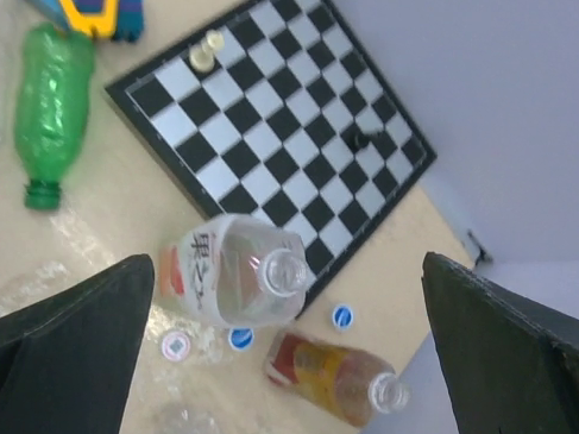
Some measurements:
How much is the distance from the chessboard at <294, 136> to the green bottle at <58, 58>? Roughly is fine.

0.26 m

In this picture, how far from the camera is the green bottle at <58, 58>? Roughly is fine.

0.40 m

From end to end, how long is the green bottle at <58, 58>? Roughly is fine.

0.16 m

